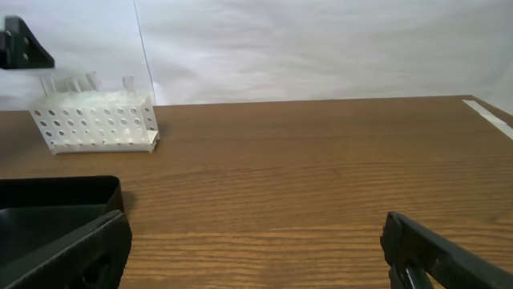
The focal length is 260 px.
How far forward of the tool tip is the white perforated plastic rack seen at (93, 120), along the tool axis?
0.293 m
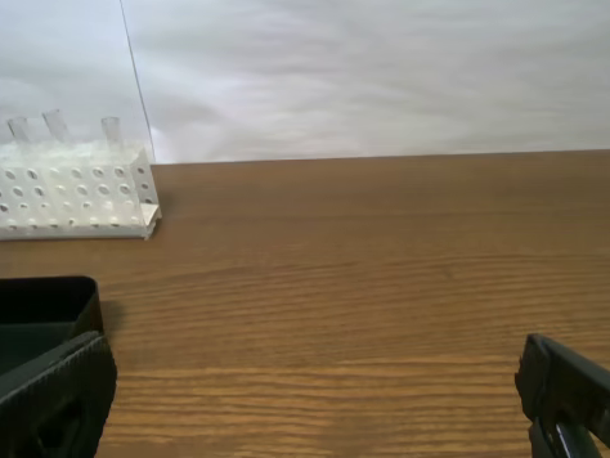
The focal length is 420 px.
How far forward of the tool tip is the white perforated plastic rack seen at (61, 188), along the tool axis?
0.294 m
